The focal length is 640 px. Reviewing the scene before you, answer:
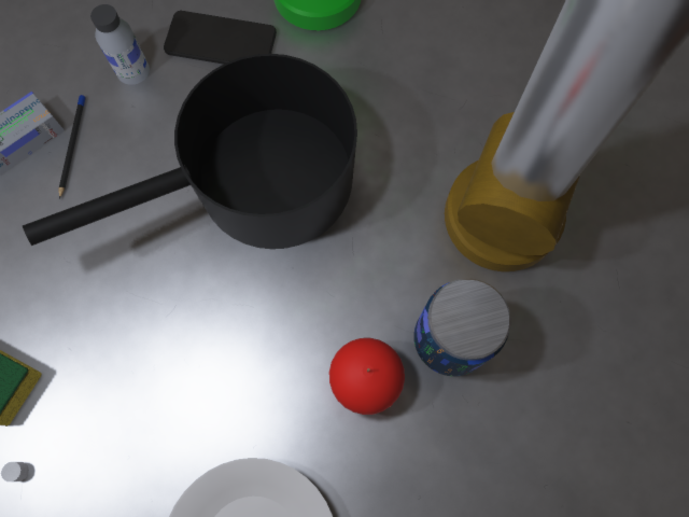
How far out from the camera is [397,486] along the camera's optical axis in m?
0.696

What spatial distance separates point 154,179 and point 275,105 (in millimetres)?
217

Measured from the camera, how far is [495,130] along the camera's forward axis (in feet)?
2.275

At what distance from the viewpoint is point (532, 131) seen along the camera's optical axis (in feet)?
1.772

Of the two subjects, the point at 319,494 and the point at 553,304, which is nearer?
the point at 319,494

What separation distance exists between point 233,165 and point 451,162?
0.278 metres

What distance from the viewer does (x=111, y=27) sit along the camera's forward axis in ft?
2.462

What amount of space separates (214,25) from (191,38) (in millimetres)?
37

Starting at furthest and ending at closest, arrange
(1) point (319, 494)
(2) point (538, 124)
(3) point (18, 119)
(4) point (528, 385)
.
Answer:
(3) point (18, 119) → (4) point (528, 385) → (1) point (319, 494) → (2) point (538, 124)

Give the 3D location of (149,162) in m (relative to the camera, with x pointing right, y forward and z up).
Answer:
(-0.249, 0.813, 0.123)

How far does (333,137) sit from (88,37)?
0.367 meters

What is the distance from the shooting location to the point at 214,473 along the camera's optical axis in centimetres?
67.8

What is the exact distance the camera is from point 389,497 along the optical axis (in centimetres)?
69.3

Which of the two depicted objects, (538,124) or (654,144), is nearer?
(538,124)

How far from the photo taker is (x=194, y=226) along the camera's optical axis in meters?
0.787

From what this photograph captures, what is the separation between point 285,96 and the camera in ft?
2.633

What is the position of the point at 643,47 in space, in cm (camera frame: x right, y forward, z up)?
(18.9, 40.3, 13.3)
